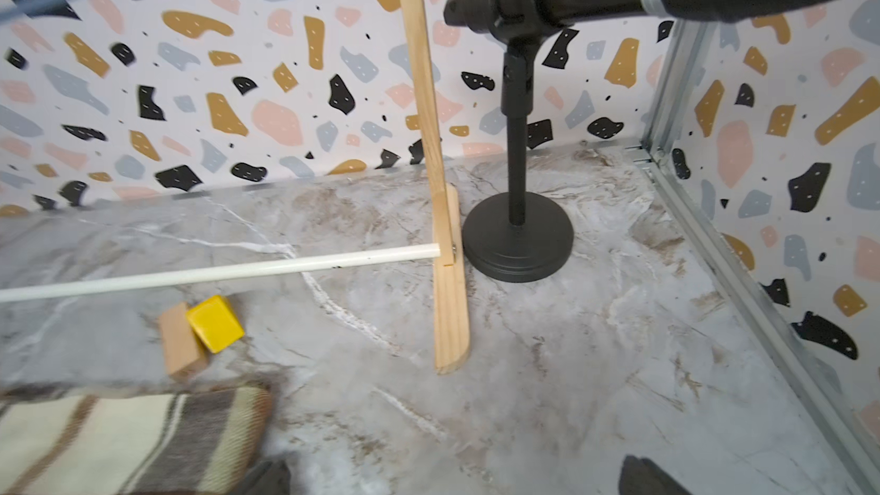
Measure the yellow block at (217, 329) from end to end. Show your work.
Physical size ≈ 4.1 cm
Endpoints: (203, 302), (227, 346)
Apparent size = √((227 - 203)² + (346 - 302)²) = 50 px
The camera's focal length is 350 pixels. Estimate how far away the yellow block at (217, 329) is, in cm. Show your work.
Distance = focal length · physical size / apparent size = 350 · 4.1 / 50 = 28.7 cm
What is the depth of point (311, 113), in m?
0.442
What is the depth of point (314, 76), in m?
0.414
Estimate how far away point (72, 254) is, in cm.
41.6
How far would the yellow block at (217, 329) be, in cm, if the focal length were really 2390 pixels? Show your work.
Distance = focal length · physical size / apparent size = 2390 · 4.1 / 50 = 196.0 cm
